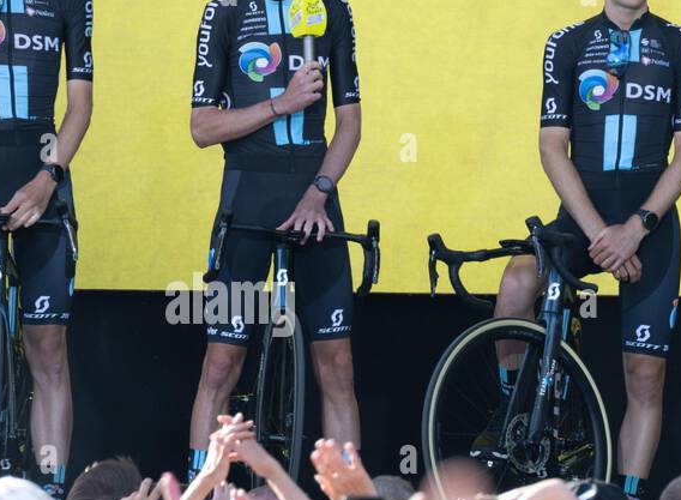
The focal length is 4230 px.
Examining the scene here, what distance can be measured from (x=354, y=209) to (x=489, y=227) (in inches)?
20.1

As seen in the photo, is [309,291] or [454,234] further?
[454,234]

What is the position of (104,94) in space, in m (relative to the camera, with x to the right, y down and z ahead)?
(-0.87, -0.58, 15.70)

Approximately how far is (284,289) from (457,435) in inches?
27.9

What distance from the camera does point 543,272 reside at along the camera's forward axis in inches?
487

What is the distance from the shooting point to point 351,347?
15565 millimetres

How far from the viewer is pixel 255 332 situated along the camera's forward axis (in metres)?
13.6

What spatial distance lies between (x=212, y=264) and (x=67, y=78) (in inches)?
33.3

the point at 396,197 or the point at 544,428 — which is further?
the point at 396,197

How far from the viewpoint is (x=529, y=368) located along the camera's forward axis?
39.2 feet

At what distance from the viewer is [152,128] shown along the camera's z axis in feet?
51.5

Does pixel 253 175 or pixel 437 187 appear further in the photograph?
pixel 437 187

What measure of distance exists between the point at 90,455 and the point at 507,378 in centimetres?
354

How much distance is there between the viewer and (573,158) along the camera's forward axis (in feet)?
42.9

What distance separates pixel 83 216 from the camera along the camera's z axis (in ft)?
51.4

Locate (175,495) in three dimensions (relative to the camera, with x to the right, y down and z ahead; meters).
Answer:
(-0.28, 0.42, 7.24)

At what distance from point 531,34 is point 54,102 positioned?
8.58 ft

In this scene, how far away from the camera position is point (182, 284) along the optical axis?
611 inches

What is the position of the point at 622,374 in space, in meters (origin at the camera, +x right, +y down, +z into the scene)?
(1.05, 0.46, 15.78)

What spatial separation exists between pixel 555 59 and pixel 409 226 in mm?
2840

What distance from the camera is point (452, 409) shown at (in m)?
12.6
